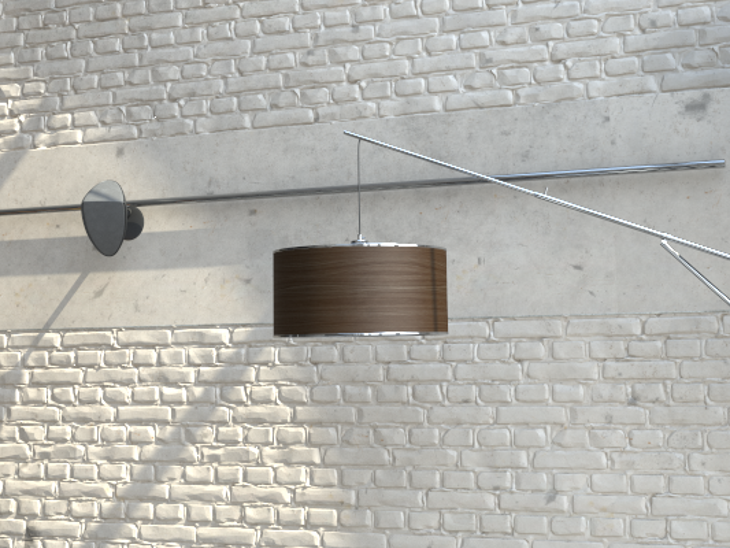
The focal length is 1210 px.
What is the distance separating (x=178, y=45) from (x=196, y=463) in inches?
67.5

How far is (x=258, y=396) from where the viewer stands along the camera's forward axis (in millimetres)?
4822

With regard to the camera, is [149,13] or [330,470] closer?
[330,470]

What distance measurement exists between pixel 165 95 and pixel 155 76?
10cm

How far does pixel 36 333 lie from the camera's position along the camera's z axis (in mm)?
5250

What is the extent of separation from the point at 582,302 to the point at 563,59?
896 mm

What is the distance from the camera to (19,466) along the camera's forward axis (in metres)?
5.24

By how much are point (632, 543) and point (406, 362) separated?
103 centimetres

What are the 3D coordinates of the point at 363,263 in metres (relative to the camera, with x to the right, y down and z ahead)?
(0.00, -0.03, 3.62)

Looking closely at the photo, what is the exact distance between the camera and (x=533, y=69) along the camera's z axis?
4454mm

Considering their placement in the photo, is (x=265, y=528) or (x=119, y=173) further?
(x=119, y=173)

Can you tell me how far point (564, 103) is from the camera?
4395mm

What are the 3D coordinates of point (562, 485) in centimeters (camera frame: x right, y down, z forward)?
(70, 75, 434)

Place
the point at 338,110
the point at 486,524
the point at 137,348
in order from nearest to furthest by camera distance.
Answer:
the point at 486,524 → the point at 338,110 → the point at 137,348

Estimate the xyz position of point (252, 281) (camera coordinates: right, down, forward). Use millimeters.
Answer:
(-445, 27, 4859)

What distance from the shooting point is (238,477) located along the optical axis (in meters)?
4.83

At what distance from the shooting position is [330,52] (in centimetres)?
478

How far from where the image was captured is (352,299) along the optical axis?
11.9 feet

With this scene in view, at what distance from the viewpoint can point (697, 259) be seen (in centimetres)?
419

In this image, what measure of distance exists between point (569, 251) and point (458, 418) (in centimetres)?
74

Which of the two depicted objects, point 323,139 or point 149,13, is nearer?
point 323,139

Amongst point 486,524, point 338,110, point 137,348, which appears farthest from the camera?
point 137,348

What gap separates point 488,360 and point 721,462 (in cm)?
89
